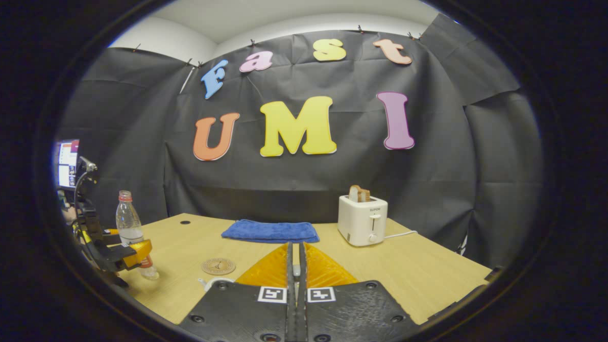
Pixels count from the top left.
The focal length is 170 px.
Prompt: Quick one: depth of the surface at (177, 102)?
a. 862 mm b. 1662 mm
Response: a. 862 mm

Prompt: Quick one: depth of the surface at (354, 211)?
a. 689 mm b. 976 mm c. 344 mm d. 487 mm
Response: d. 487 mm

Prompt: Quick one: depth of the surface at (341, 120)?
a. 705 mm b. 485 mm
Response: a. 705 mm

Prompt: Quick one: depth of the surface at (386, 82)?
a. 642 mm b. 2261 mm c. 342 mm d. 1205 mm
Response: a. 642 mm

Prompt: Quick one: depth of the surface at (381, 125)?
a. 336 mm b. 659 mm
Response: b. 659 mm

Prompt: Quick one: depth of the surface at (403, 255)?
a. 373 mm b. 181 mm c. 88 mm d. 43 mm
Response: a. 373 mm

